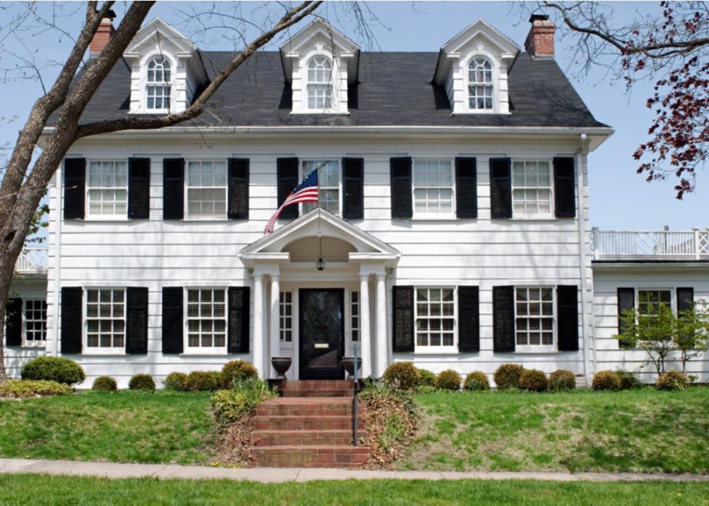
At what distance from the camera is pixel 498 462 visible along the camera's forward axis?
12.7 meters

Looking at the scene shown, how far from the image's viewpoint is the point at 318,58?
20.8m

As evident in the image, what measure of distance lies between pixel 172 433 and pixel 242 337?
6.17 metres

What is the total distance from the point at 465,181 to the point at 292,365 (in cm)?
614

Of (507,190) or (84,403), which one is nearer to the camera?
(84,403)

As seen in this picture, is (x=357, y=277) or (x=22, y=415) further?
(x=357, y=277)

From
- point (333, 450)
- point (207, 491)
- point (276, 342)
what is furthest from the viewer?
point (276, 342)

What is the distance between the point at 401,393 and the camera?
14953mm

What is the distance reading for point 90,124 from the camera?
13.6m

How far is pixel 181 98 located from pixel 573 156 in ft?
32.3

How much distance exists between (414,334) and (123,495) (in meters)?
11.4

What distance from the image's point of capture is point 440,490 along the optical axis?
32.3 ft

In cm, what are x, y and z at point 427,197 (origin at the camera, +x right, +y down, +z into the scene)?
(181, -135, 2027)

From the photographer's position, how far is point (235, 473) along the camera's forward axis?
11609 mm

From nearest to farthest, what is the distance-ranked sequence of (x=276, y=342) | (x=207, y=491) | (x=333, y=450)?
(x=207, y=491), (x=333, y=450), (x=276, y=342)

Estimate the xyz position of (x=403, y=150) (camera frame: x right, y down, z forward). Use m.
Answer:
(1.20, -2.50, 20.20)

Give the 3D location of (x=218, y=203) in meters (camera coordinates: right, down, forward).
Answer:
(-3.34, -1.22, 20.20)

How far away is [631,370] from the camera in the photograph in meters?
20.8

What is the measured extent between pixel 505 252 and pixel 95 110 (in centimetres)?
1095

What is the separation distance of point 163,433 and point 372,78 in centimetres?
1272

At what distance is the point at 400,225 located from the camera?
20062 millimetres

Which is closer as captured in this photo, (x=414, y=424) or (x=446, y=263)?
(x=414, y=424)

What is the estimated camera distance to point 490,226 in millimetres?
20188
